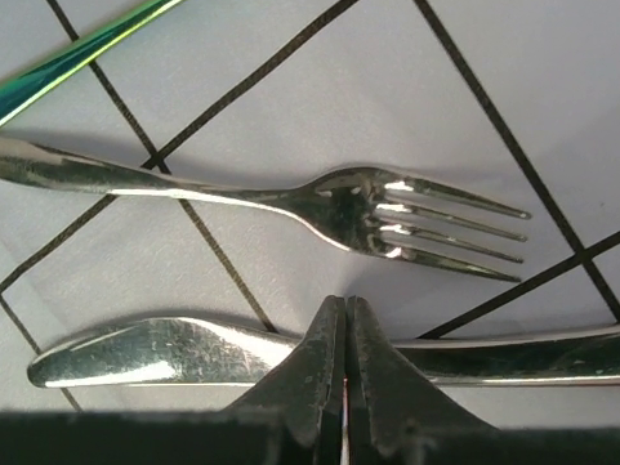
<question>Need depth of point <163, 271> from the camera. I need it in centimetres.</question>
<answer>Roughly 16.9 centimetres from the viewpoint.</answer>
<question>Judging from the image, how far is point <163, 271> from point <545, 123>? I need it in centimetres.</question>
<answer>roughly 11.4 centimetres</answer>
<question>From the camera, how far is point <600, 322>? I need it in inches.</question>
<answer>Estimated at 5.1 inches.</answer>
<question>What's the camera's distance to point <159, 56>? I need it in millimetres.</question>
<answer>It's 153 millimetres away.</answer>
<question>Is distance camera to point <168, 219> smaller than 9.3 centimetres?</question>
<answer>no</answer>
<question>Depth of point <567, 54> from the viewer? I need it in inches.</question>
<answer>Point <567, 54> sits about 4.7 inches away.</answer>
